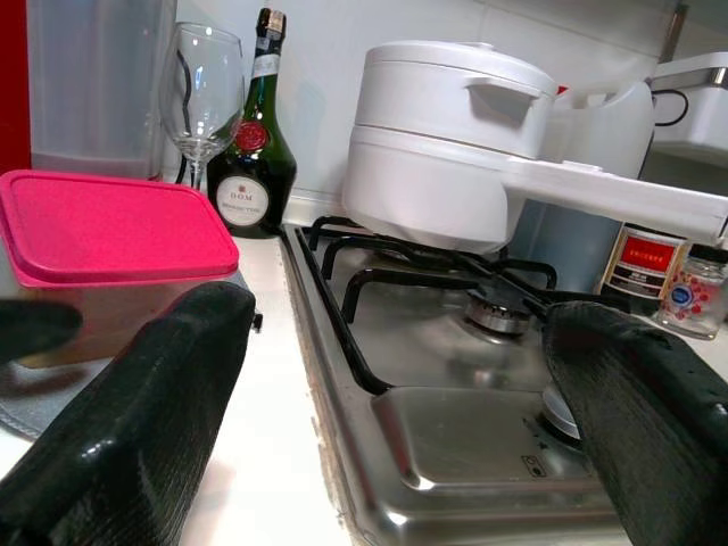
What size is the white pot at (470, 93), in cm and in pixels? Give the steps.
Real span ≈ 17.3 cm
Edge pixels: (364, 73), (550, 109)
Span in the image = √((550 − 364)² + (109 − 73)²) = 189 px
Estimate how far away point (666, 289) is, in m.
0.511
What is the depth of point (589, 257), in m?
0.551
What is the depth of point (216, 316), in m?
0.079
